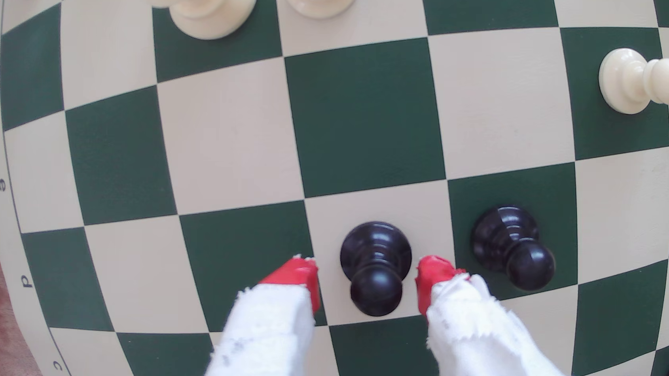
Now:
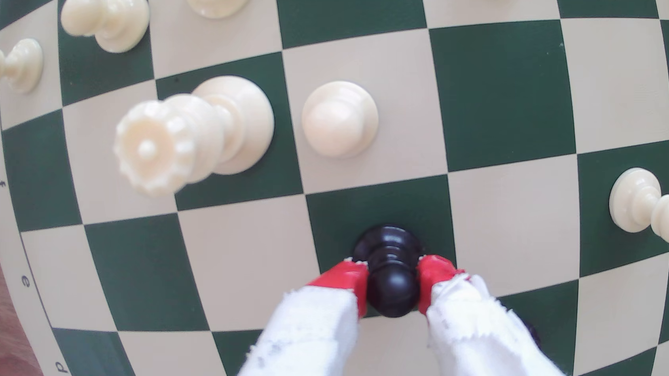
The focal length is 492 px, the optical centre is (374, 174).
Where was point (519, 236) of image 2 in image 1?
[505, 108]
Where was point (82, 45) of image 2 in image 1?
out of view
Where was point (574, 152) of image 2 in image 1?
[556, 26]
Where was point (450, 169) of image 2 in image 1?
[430, 34]
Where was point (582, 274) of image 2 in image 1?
[578, 159]
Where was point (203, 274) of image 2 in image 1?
[175, 151]
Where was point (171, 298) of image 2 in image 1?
[141, 182]
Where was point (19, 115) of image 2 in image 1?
[20, 17]
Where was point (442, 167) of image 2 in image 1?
[421, 32]
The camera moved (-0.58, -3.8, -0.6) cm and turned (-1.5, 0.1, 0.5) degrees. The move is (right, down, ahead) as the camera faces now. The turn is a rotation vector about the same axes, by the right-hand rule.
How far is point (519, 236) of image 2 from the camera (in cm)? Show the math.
In image 1: (505, 108)
Lens distortion: too large to triangulate
Estimated depth ≈ 12.9 cm
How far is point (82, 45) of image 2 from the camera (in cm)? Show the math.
In image 1: out of view, so can't triangulate
Estimated depth ≈ 11.8 cm
